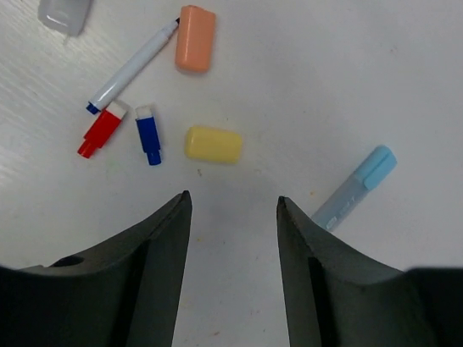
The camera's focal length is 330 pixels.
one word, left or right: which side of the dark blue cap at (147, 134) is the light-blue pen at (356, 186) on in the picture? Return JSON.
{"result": "right"}
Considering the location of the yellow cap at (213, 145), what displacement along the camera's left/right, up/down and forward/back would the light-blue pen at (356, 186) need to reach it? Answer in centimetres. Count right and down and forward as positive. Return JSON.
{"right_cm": -12.5, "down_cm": -3.4, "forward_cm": -6.6}
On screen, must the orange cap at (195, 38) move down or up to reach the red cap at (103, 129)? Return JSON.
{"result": "down"}
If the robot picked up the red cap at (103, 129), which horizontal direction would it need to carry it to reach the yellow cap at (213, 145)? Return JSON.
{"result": "right"}
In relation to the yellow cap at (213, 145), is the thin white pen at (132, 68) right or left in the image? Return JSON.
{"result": "left"}
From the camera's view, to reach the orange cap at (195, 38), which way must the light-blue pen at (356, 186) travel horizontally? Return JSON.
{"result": "left"}
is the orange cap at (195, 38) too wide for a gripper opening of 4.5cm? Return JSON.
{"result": false}
